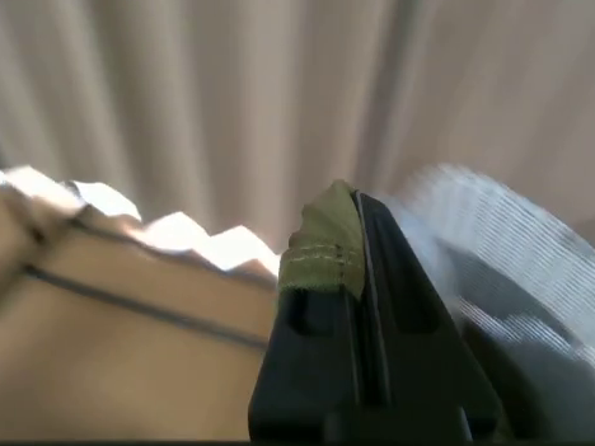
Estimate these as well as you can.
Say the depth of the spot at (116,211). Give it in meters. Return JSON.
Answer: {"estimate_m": 1.035}
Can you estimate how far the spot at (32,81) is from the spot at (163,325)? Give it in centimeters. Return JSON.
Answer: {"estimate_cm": 51.5}
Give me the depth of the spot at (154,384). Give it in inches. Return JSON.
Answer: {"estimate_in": 30.9}
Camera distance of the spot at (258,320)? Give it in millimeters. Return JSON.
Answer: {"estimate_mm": 885}
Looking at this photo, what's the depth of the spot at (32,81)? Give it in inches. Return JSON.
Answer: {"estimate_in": 29.6}
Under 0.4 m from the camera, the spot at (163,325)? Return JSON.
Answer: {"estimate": false}
